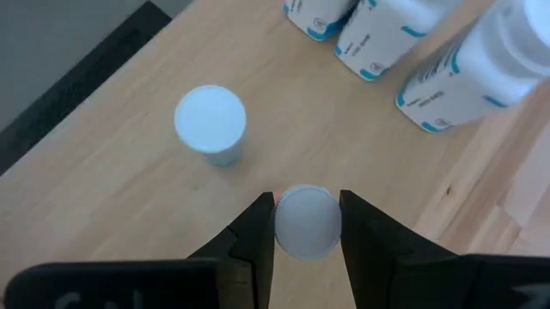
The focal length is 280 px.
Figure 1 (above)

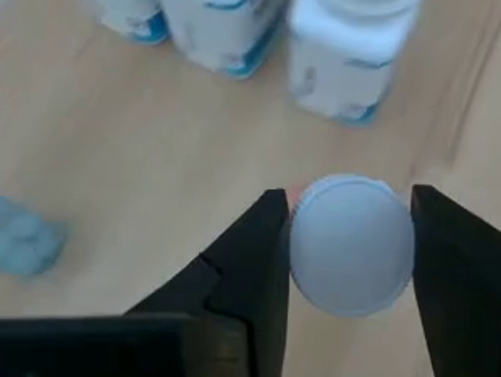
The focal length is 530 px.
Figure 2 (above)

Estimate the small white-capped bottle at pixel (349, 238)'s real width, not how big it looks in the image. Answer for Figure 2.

0.023 meters

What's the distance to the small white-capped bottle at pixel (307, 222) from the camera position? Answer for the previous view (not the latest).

0.097 meters

